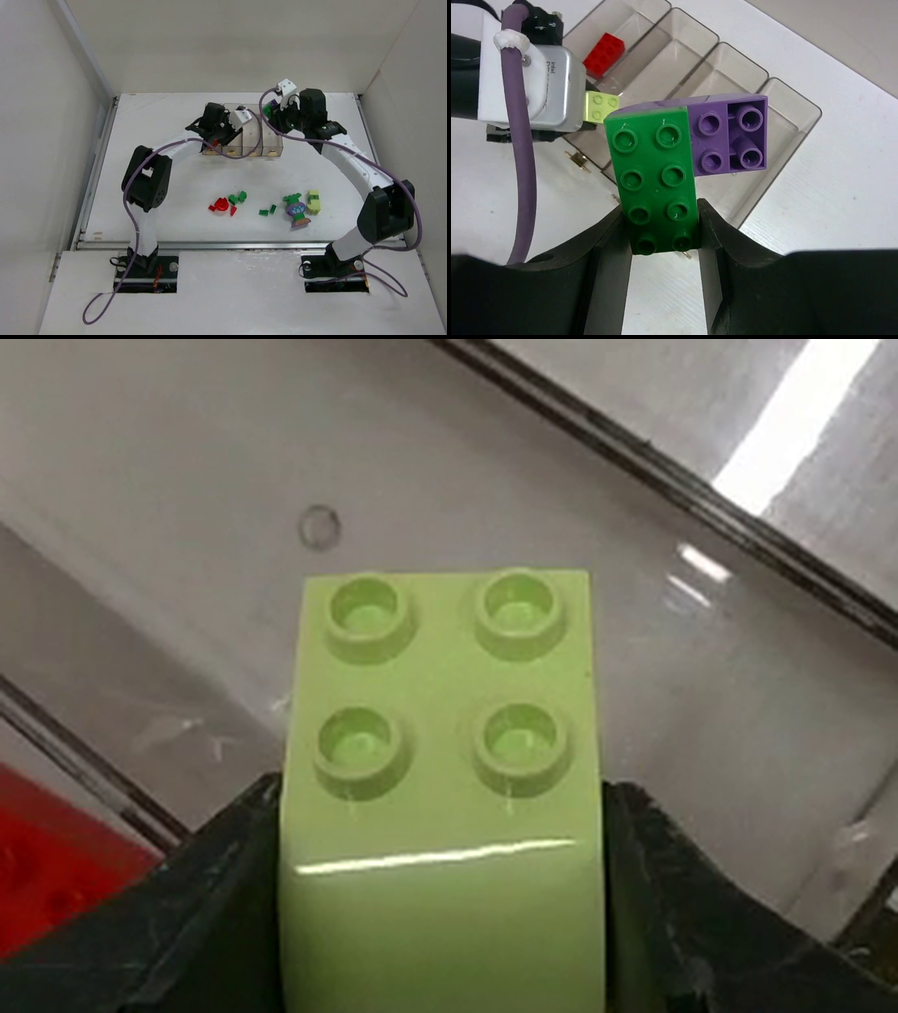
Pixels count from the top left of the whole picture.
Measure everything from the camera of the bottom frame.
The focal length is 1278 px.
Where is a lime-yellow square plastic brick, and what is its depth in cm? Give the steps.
Pixel: (441, 799)
Opposite edges: (281, 811), (600, 811)
Size in pixels = 600 - 281 = 319 px
Physical size: about 3.1 cm
Distance = focal length * physical size / size in pixels = 1278 * 3.1 / 319 = 12.4 cm
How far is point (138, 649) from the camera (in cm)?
24.7
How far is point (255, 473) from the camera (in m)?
0.24
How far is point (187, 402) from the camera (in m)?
0.24
